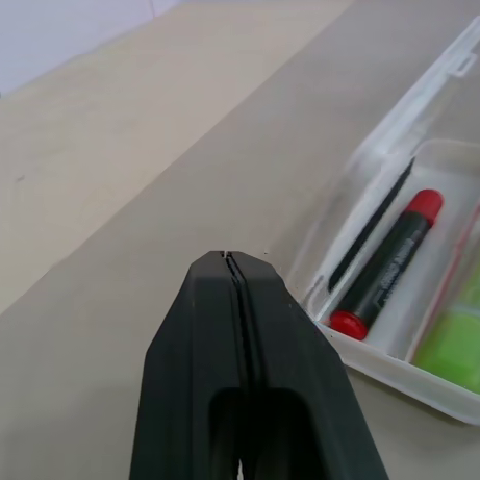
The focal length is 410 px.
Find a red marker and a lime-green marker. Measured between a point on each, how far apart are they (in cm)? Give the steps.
Red marker: pixel (358, 309), depth ≈ 18.3 cm
Lime-green marker: pixel (462, 351), depth ≈ 15.9 cm
Difference in the image plane ≈ 3.4 cm
Depth difference = 18.3 - 15.9 = 2.4 cm
Distance = √(difference in the image plane² + depth difference²) = √(3.4² + 2.4²) = 4.2 cm
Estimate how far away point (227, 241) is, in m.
0.25
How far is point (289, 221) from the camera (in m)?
0.26
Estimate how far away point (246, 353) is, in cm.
6.4
